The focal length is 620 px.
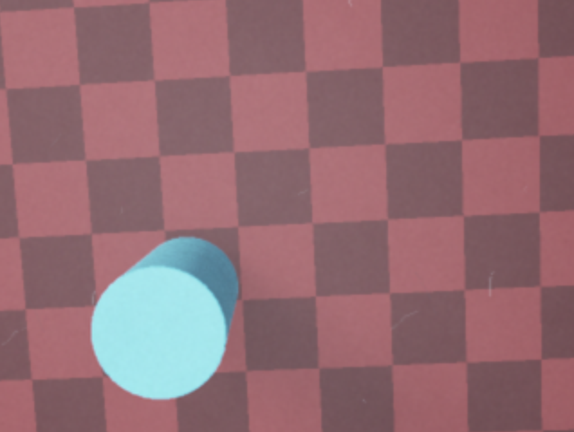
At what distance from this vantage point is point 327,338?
334mm

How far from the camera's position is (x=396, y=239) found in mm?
330

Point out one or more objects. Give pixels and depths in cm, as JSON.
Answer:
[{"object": "cylinder", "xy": [166, 319], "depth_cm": 24.4}]

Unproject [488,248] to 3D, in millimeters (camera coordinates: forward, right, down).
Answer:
(331, 105, 17)

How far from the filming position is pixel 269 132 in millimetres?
322

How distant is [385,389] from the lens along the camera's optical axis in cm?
33.8

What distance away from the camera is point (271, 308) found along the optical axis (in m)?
0.33

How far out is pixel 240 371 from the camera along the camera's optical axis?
33.5 centimetres

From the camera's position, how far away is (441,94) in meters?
0.32

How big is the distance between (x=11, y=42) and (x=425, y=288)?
0.25 metres

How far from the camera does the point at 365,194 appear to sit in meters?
0.33

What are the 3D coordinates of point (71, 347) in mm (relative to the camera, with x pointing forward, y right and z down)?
(332, -118, 72)
